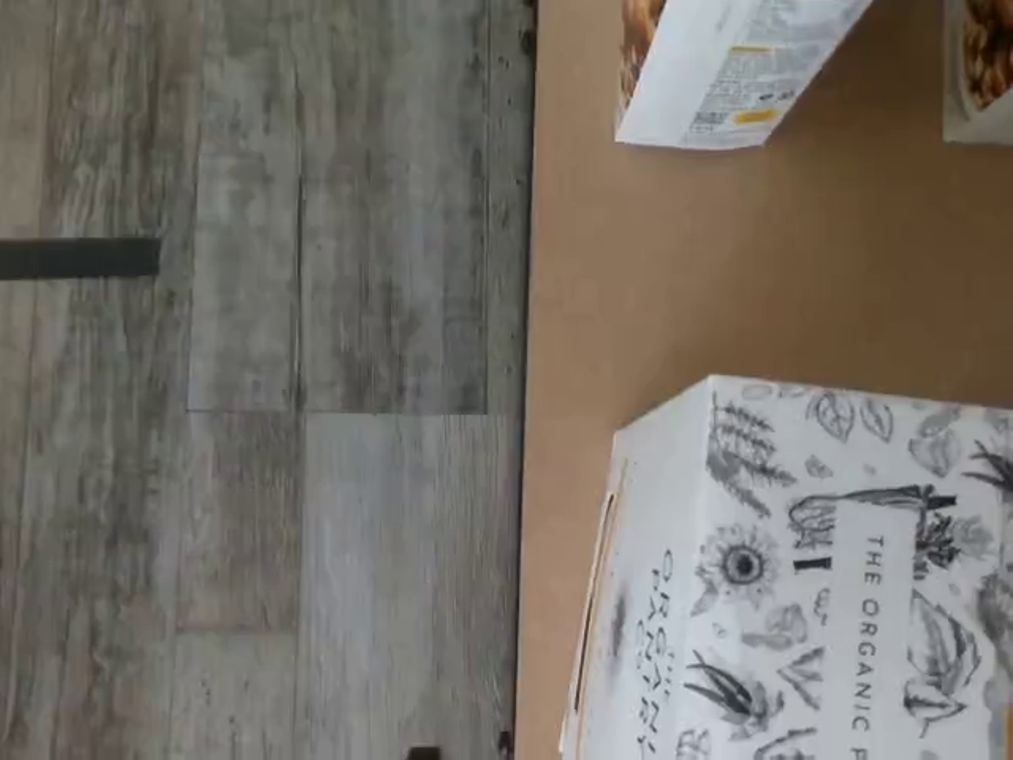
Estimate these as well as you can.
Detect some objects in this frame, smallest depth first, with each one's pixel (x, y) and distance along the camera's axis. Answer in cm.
1. white food carton: [781, 572]; 17.4 cm
2. white food carton: [695, 73]; 30.3 cm

